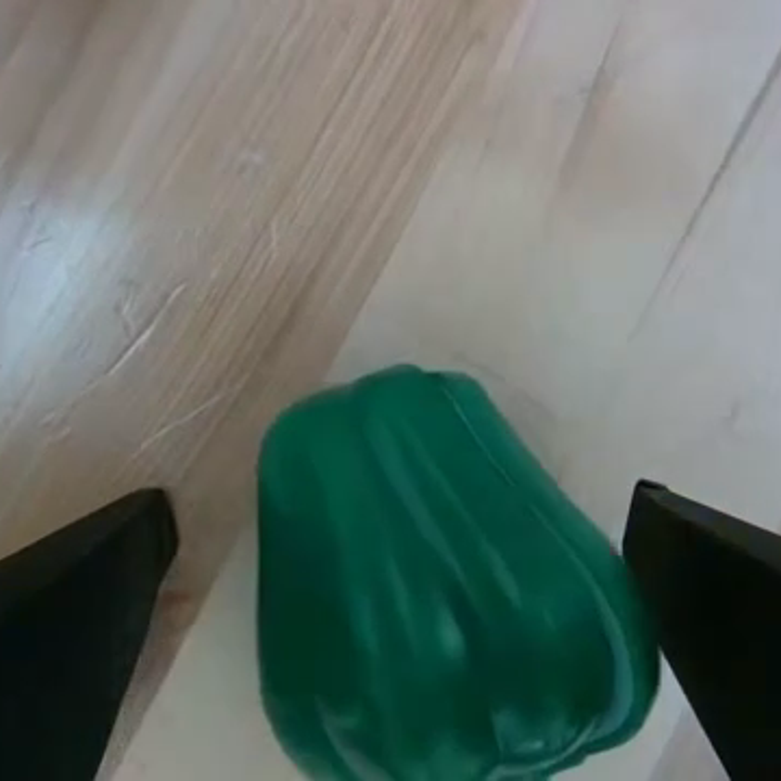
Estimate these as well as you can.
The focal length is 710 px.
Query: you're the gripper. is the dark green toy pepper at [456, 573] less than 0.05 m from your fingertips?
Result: yep
